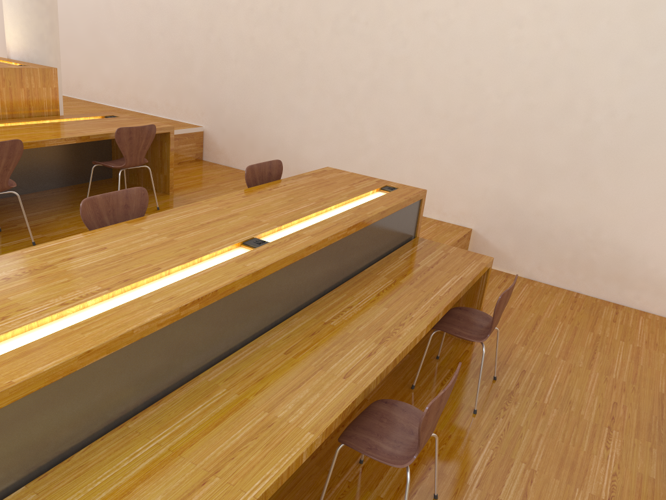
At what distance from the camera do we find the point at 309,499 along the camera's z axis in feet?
7.84

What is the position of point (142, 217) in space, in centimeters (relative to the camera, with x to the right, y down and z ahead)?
(-88, -15, 267)

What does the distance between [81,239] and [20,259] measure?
0.90ft

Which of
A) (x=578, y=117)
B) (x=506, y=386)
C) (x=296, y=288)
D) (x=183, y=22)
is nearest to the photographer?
(x=296, y=288)

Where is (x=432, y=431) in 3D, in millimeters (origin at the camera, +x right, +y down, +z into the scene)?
(372, 680, 2164)

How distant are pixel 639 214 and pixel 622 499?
257 centimetres

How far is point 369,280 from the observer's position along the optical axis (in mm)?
3064

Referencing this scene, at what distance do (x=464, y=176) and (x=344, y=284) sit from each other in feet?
8.25

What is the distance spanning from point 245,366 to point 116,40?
5809mm

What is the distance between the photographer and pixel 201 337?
2063mm

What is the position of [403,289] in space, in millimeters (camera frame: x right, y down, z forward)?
(367, 205, 3002)

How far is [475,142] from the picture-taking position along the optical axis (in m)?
4.95

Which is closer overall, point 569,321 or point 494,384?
point 494,384

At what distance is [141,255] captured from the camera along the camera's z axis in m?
2.25

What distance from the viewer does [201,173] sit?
5.94m

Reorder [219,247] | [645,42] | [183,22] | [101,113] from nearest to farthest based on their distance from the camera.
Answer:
[219,247] → [645,42] → [101,113] → [183,22]

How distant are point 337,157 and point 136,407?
13.5 ft

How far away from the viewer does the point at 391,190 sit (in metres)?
3.68

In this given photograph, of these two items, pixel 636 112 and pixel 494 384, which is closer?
pixel 494 384

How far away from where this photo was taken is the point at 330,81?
18.0 feet

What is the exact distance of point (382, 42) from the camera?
16.9ft

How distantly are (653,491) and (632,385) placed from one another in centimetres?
99
